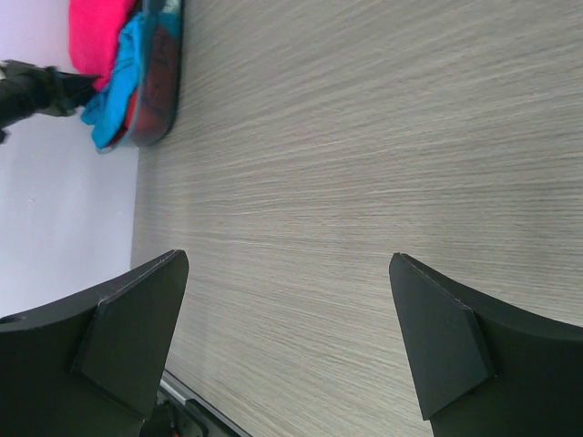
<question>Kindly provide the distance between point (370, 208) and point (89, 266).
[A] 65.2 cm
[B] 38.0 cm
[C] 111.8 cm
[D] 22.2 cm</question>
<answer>A</answer>
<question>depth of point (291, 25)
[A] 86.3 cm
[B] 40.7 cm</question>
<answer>B</answer>
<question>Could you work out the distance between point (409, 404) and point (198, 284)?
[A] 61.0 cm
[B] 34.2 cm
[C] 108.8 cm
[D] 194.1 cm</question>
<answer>B</answer>
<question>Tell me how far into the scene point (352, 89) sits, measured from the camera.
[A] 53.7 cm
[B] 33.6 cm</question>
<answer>B</answer>
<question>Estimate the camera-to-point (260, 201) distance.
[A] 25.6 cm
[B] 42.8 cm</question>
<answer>B</answer>
